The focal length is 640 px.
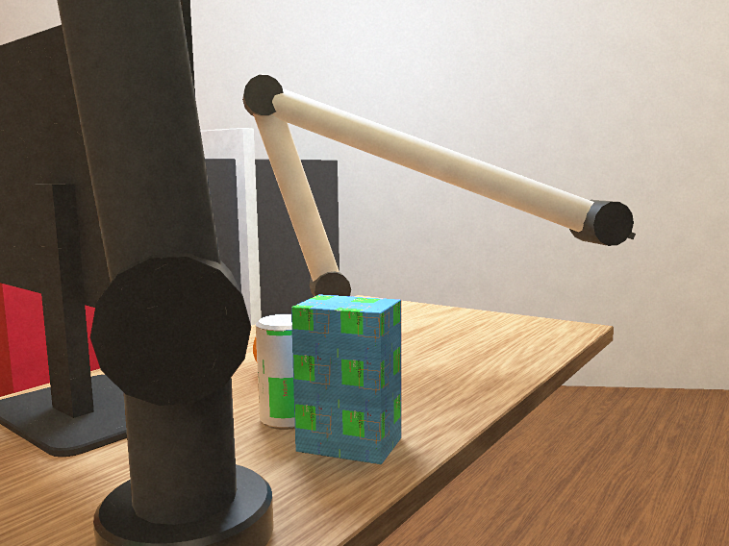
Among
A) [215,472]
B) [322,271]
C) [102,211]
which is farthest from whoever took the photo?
[322,271]

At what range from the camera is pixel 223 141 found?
8.417 ft

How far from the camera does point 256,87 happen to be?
3.304 feet

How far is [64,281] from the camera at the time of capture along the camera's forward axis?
2.381 ft

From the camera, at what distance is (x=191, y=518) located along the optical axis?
475 mm

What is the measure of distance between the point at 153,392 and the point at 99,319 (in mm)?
61

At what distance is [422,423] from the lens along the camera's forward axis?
2.443ft

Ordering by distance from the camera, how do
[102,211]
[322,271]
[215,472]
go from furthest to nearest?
[322,271] > [215,472] > [102,211]

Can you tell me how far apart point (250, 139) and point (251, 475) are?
213.6 centimetres

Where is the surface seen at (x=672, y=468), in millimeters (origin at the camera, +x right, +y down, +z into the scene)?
(1087, 690, 2255)

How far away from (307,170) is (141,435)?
251.0cm

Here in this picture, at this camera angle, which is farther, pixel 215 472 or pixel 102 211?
pixel 215 472

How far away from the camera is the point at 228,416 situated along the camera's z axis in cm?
49.2

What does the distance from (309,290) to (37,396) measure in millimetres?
2170

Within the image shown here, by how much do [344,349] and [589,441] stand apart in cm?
213.6

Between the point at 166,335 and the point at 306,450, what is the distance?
0.28 metres

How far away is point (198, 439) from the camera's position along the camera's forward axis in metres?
0.47

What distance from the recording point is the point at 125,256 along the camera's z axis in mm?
441

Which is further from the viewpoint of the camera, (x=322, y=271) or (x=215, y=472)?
(x=322, y=271)

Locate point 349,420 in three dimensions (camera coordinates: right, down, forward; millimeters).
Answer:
(-15, 149, 645)

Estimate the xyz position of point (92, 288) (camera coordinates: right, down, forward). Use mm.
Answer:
(-310, 18, 731)

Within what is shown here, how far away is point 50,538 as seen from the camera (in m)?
0.52
